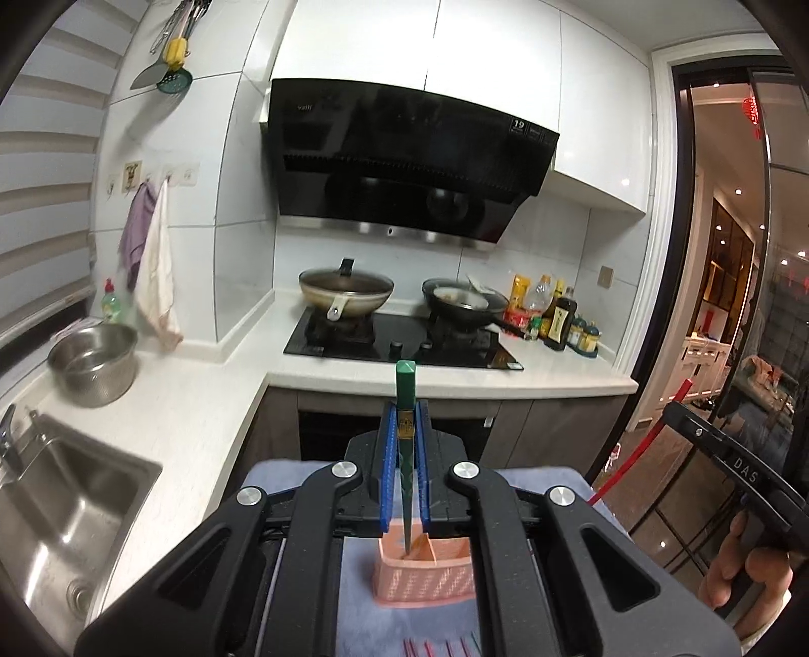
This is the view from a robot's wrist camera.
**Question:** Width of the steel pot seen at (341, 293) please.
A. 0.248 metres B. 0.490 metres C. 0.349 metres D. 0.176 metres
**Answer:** D

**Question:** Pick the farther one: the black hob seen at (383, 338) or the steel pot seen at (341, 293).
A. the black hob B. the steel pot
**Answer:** A

